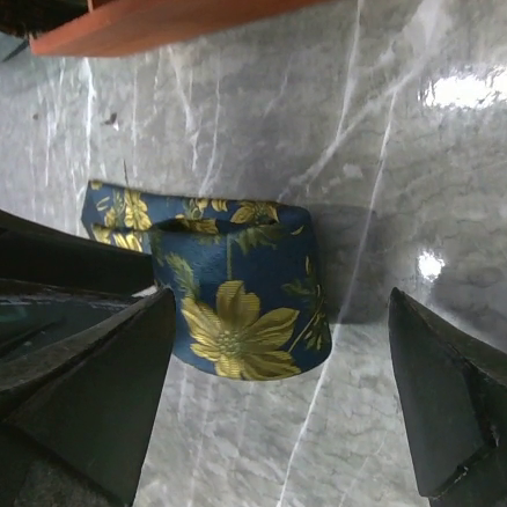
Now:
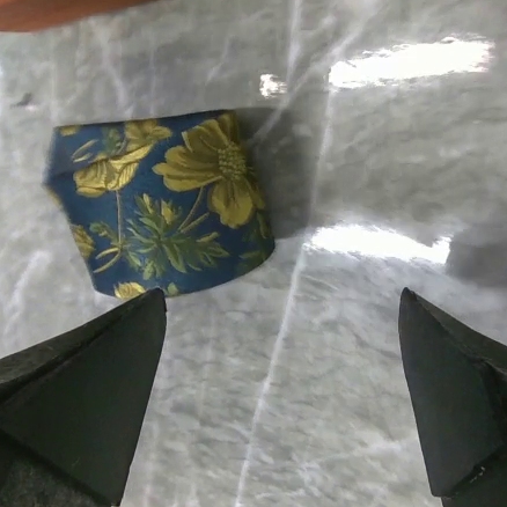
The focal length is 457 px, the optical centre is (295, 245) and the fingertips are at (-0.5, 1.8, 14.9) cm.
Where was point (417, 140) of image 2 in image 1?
[476, 195]
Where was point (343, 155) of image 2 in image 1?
[394, 203]
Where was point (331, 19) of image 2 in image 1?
[390, 55]
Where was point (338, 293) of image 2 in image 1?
[380, 349]
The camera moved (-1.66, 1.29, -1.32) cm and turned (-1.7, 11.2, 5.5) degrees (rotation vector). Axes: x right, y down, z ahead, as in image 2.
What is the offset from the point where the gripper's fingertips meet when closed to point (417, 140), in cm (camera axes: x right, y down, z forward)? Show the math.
Same point in image 1: (476, 195)
Lens distortion: small
Corrected for the turn = (476, 195) rotated by (1.7, -11.2, -5.5) degrees = (374, 172)
Parallax in x = 374 - 417 = -43 px
Pixels from centre = 374 - 295 = 79 px
Depth = (focal length × move right - pixels from centre × move ahead) / parallax = (457 × (-1.66) - 79 × (-1.32)) / (-43) = (-758.62 - (-104.28)) / (-43) = -654.34 / (-43) = 15.2 cm
Right of the camera = (x - centre x) × depth / focal length = (417 - 295) × 15.2 / 457 = 4.1 cm
Down from the camera = (y - centre y) × depth / focal length = (140 - 245) × 15.2 / 457 = -3.5 cm
Offset = (right, down, depth) - fingertips = (4.1, -3.5, 15.2) - (-0.5, 1.8, 14.9) = (4.6, -5.3, 0.3) cm
Would the fingertips close on that exact spot? no
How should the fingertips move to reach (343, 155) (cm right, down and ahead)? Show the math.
Same point in image 1: (394, 203)
Lens distortion: small
Corrected for the turn = (394, 203) rotated by (1.7, -11.2, -5.5) degrees = (298, 185)
Parallax in x = 298 - 343 = -45 px
Pixels from centre = 298 - 295 = 3 px
Depth = (focal length × move right - pixels from centre × move ahead) / parallax = (457 × (-1.66) - 3 × (-1.32)) / (-45) = (-758.62 - (-3.96)) / (-45) = -754.66 / (-45) = 16.8 cm
Right of the camera = (x - centre x) × depth / focal length = (343 - 295) × 16.8 / 457 = 1.8 cm
Down from the camera = (y - centre y) × depth / focal length = (155 - 245) × 16.8 / 457 = -3.3 cm
Offset = (right, down, depth) - fingertips = (1.8, -3.3, 16.8) - (-0.5, 1.8, 14.9) = (2.3, -5.1, 1.9) cm
Would the fingertips close on that exact spot? no
